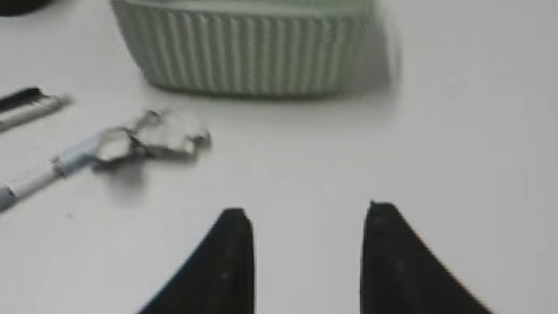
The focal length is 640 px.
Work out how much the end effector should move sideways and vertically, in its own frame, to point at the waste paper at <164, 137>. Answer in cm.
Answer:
left 10.0, down 12.8
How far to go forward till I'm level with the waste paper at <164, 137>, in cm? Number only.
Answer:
32.2
